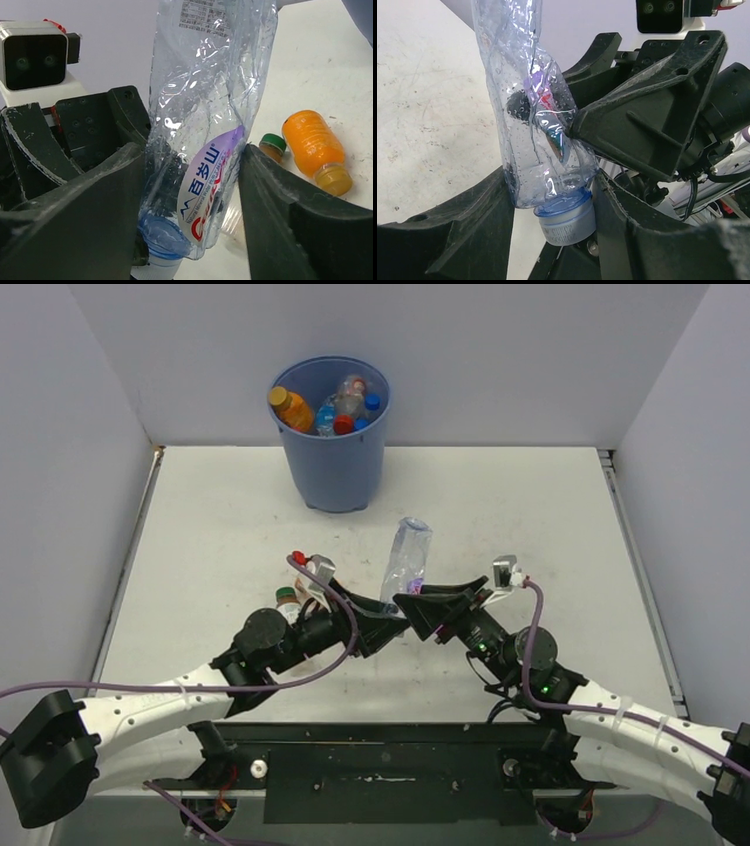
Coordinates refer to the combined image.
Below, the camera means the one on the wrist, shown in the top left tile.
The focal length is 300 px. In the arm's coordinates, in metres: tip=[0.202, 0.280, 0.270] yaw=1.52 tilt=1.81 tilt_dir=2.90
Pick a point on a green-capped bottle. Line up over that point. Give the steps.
Green-capped bottle: pixel (272, 145)
Where the gripper would land: (190, 149)
Error right in the picture ≈ -0.023 m (as if seen from straight overhead; perspective puts the point's pixel right of the landing spot)
Error up in the picture ≈ 0.244 m
Picture right, in the arm's axes = (cos(yaw), sin(yaw)) = (cos(1.52), sin(1.52)) = (0.051, 0.999)
Picture up, in the arm's axes = (-sin(yaw), cos(yaw)) = (-0.999, 0.051)
Move = error right × picture right + error up × picture up = -0.023 × (0.051, 0.999) + 0.244 × (-0.999, 0.051) = (-0.245, -0.011) m
Goal = tip + move = (0.202, 0.280) + (-0.245, -0.011) = (-0.043, 0.269) m
Distance to move = √((-0.245)² + (-0.011)²) = 0.245 m
Already lined up (within 0.02 m)? 0.245 ≥ 0.02, so no
